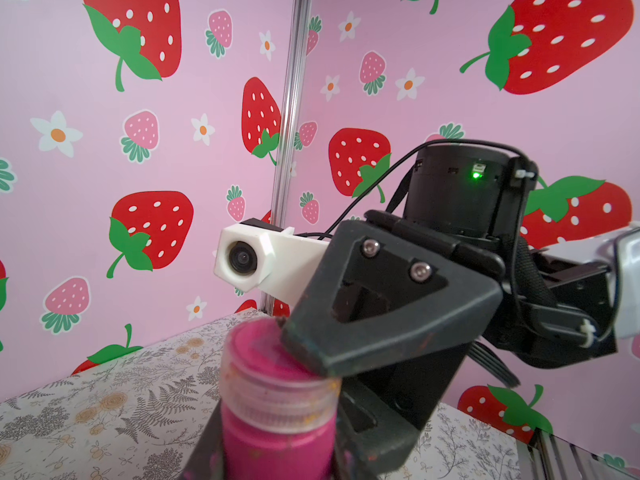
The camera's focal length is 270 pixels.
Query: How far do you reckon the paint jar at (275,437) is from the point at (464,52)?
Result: 72.3 centimetres
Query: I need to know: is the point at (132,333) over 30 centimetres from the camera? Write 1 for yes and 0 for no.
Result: 1
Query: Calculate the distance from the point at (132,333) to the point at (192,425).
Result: 26.8 centimetres
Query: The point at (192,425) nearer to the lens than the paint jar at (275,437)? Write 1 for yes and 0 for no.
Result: 0
